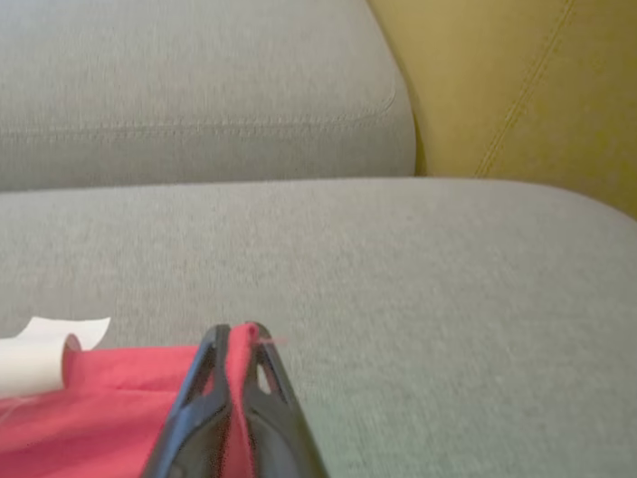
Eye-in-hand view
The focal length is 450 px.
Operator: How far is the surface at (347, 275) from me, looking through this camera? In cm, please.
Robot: 23.2 cm
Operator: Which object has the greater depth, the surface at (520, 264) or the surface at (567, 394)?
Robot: the surface at (520, 264)
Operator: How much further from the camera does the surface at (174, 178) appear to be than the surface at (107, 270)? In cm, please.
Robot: 16.8 cm
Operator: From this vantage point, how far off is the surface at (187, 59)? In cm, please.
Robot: 39.7 cm
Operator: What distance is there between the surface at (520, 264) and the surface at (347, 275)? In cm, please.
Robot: 9.7 cm
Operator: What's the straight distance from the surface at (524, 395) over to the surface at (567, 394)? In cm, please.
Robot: 2.0 cm
